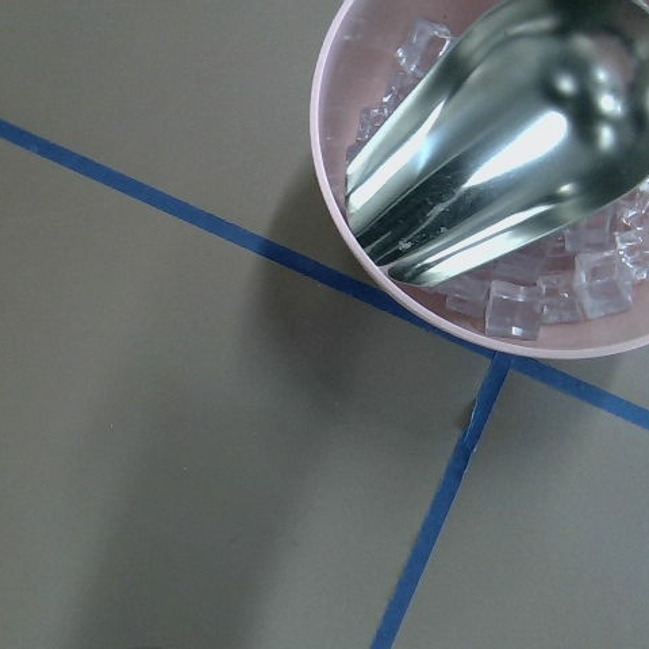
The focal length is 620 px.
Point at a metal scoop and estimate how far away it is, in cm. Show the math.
Location: (514, 137)
Edges: (461, 39), (619, 197)
Size in pixels = √((619 − 461)² + (197 − 39)²) = 223 px
Physical size ≈ 9.7 cm
Distance = focal length × physical size / size in pixels = 620 × 9.7 / 223 = 27.0 cm
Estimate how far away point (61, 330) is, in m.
0.34
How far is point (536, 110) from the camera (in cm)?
27.5
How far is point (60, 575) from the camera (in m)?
0.33
